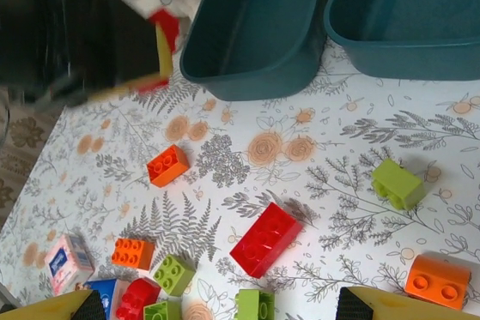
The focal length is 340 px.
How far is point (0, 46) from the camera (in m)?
0.17
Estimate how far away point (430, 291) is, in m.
0.21
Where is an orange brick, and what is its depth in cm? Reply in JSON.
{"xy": [438, 280], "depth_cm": 21.5}
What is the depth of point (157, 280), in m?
0.35
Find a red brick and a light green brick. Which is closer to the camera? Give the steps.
Red brick: pixel (267, 238), depth ≈ 30.1 cm
Light green brick: pixel (398, 182), depth ≈ 24.8 cm
Comparison: 24.8 < 30.1
Answer: light green brick
